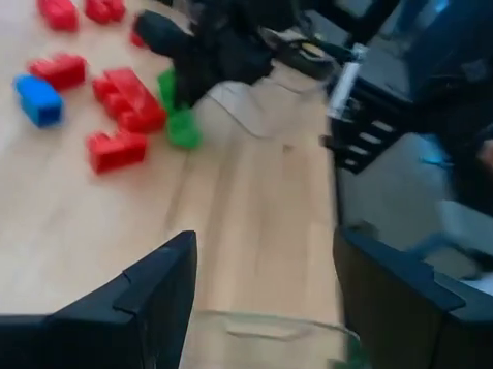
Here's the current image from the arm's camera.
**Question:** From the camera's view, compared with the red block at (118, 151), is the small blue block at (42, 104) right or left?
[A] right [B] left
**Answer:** [B]

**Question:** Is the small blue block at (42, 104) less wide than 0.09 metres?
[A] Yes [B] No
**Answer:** [A]

